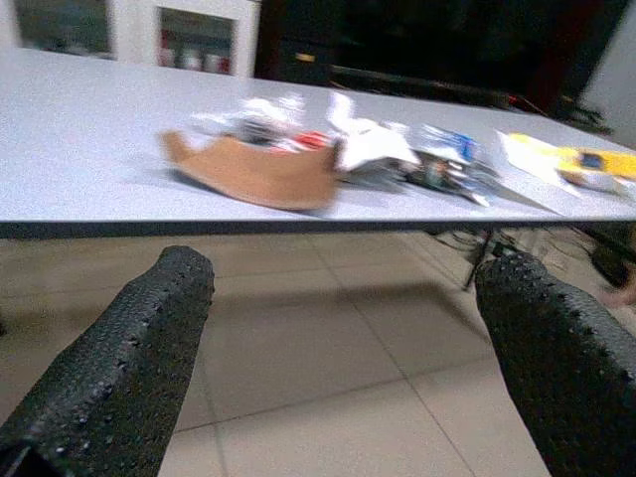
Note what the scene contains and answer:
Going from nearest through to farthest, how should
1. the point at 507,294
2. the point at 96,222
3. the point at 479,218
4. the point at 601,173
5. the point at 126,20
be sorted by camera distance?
the point at 507,294 < the point at 96,222 < the point at 479,218 < the point at 601,173 < the point at 126,20

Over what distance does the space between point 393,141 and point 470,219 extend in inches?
5.05

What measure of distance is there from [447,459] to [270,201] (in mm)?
863

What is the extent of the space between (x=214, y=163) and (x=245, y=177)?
38 mm

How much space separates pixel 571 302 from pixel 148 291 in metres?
0.077

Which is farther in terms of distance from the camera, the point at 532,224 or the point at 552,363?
the point at 532,224

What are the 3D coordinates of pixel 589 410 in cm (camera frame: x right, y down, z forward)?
(4.4, 2.8, 6.4)

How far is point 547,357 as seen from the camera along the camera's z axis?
7.5 cm

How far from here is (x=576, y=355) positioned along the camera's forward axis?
67 millimetres

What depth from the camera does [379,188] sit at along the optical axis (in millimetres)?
490

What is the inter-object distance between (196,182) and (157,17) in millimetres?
1048

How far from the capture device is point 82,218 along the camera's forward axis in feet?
1.009

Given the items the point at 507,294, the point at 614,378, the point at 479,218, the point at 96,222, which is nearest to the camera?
the point at 614,378

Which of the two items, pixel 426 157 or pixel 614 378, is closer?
pixel 614 378

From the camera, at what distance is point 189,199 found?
36.4 cm

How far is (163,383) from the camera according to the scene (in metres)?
0.072

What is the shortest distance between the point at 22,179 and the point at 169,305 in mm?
347

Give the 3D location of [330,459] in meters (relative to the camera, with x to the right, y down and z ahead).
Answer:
(0.037, 0.500, 0.892)

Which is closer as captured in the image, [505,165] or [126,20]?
[505,165]

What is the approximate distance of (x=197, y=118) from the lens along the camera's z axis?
540 mm

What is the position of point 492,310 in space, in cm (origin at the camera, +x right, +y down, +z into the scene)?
(4.2, 1.8, 9.5)

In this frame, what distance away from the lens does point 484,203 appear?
19.41 inches

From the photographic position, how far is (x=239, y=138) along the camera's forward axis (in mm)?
536
